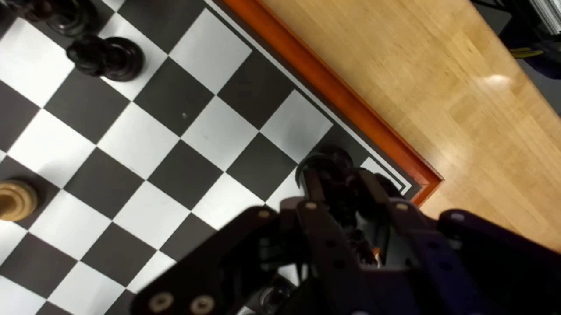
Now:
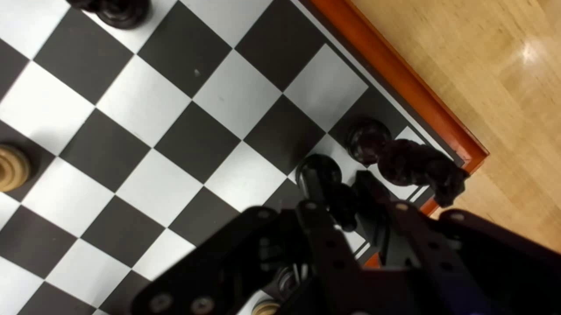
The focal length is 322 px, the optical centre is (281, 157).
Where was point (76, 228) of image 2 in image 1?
[77, 252]
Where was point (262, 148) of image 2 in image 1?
[242, 178]
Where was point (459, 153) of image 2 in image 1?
[417, 179]
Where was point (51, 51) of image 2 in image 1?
[59, 100]
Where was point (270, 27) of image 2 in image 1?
[247, 77]
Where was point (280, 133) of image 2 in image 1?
[257, 165]
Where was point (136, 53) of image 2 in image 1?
[132, 100]
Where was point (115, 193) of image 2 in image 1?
[112, 220]
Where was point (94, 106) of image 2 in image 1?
[95, 145]
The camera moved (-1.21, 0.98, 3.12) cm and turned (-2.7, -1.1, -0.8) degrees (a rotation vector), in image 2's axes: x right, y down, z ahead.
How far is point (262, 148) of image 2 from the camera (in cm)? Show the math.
Same point in image 1: (242, 178)
Lens distortion: small
Corrected for the turn = (242, 178) rotated by (2.7, 1.1, 0.8) degrees = (248, 162)
Shift in x = 248 - 262 = -14 px
Pixels from centre = 248 - 281 = -33 px
Depth = (focal length × move right - pixels from centre × move ahead) / shift = (322 × (-1.21) - (-33) × 3.12) / (-14) = (-389.62 - (-102.96)) / (-14) = -286.66 / (-14) = 20.5 cm
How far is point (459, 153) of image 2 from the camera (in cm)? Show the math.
Same point in image 1: (417, 179)
Lens distortion: small
Corrected for the turn = (417, 179) rotated by (2.7, 1.1, 0.8) degrees = (424, 166)
Shift in x = 424 - 459 = -35 px
Pixels from centre = 424 - 281 = 143 px
Depth = (focal length × move right - pixels from centre × move ahead) / shift = (322 × (-1.21) - 143 × 3.12) / (-35) = (-389.62 - 446.16) / (-35) = -835.78 / (-35) = 23.9 cm
